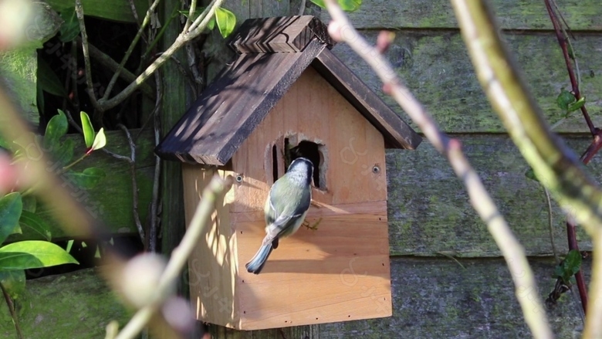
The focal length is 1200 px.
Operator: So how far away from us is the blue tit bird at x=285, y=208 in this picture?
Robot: ~966 mm.
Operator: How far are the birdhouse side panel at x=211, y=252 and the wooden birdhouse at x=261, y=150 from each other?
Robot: ~104 mm.
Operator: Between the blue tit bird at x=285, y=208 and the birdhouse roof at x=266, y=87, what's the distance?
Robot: ~102 mm.
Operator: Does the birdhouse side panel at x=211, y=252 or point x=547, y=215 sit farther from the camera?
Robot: Point x=547, y=215.
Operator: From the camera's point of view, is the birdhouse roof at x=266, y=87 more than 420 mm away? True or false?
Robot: True.
